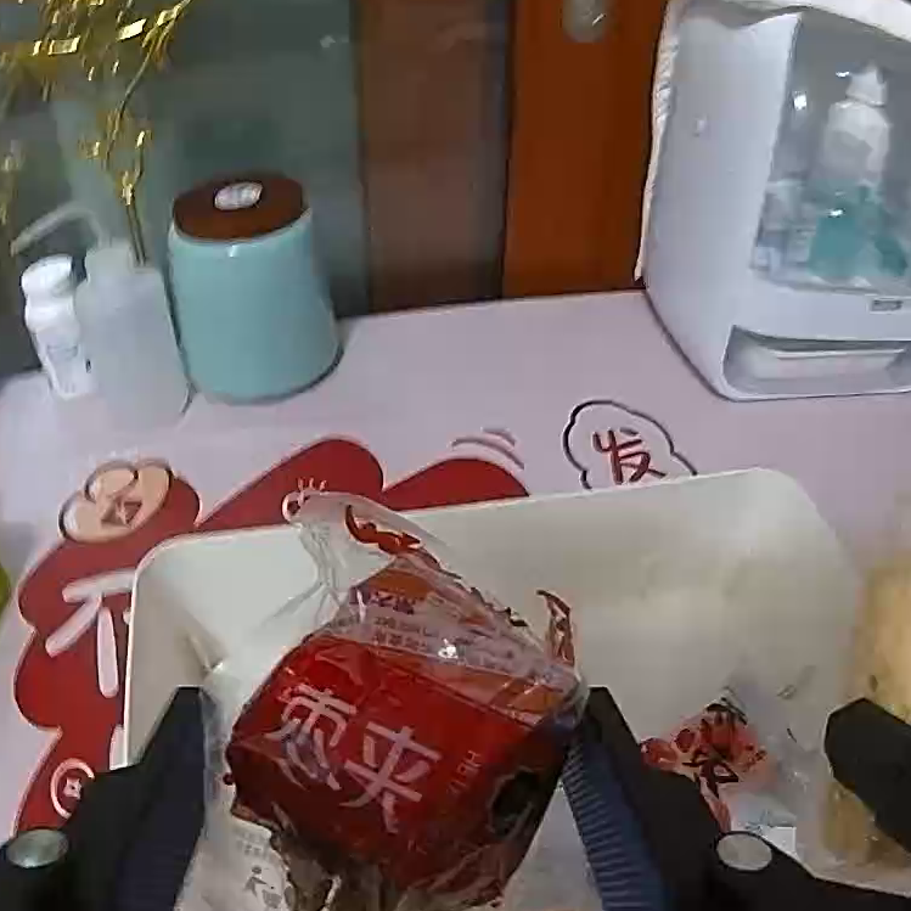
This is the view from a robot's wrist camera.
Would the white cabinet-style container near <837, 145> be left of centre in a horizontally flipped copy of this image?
yes
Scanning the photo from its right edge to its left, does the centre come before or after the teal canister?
before
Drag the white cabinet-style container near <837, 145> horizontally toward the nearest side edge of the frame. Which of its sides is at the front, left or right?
right
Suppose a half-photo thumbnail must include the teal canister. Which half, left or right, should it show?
left
